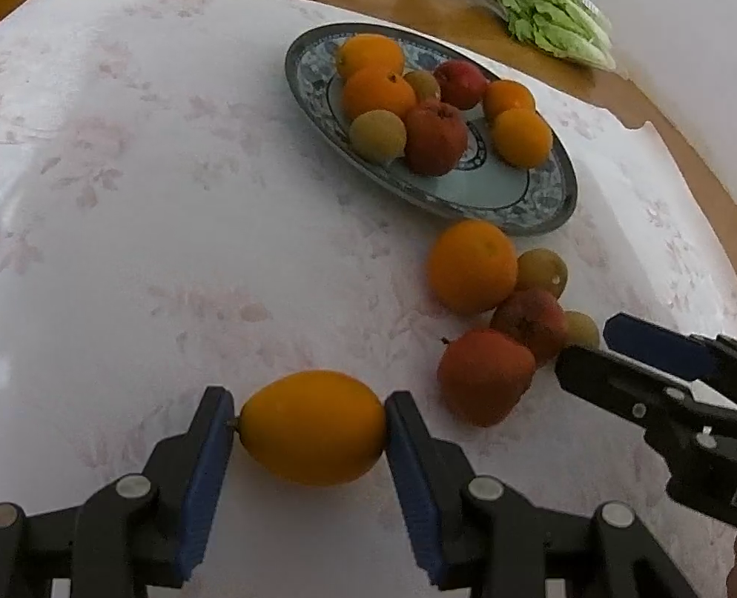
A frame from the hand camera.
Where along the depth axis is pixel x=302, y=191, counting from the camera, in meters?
0.182 meters
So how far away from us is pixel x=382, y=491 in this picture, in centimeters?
13.1 centimeters
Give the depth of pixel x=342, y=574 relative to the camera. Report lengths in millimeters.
114 millimeters
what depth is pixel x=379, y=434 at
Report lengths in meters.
0.110 meters
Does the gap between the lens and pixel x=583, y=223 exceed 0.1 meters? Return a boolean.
true
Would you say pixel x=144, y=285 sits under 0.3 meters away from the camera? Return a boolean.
true
